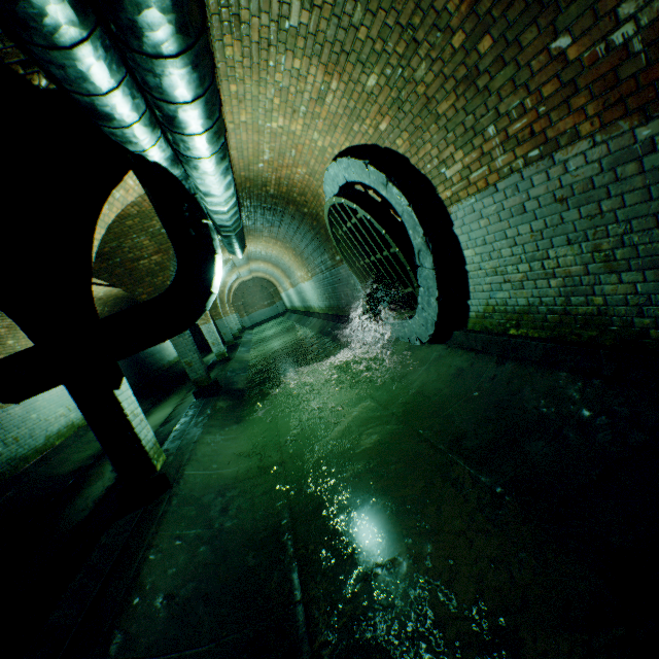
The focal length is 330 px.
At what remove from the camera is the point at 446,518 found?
8.85 feet

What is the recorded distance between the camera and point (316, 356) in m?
10.3

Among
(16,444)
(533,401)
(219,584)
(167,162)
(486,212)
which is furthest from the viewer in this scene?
(16,444)

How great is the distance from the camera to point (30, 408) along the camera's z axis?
9430 mm

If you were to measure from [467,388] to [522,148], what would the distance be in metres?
2.59

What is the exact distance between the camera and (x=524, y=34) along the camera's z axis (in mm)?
2289

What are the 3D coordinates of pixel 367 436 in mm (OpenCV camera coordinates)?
(509, 1443, 4461)

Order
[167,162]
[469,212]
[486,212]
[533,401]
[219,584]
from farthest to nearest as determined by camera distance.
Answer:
[167,162]
[469,212]
[486,212]
[533,401]
[219,584]

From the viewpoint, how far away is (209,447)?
5.39 m

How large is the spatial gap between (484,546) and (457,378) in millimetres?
2282

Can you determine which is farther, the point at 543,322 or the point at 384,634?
the point at 543,322

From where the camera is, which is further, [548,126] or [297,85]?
[297,85]

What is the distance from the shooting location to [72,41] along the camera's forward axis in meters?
2.17

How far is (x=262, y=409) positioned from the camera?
7000mm

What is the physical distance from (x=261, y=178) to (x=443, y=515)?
23.1 feet

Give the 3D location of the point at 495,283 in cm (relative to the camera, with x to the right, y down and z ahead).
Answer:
(190, -52, 377)

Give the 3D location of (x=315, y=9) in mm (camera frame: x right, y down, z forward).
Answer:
(-128, -2945, 3035)

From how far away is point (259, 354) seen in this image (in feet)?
48.4

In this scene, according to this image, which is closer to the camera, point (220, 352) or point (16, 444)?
point (16, 444)

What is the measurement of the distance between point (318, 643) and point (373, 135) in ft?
16.8

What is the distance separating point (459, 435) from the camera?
3.44 m

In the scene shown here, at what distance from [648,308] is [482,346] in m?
2.01

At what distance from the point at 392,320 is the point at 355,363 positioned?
147 cm
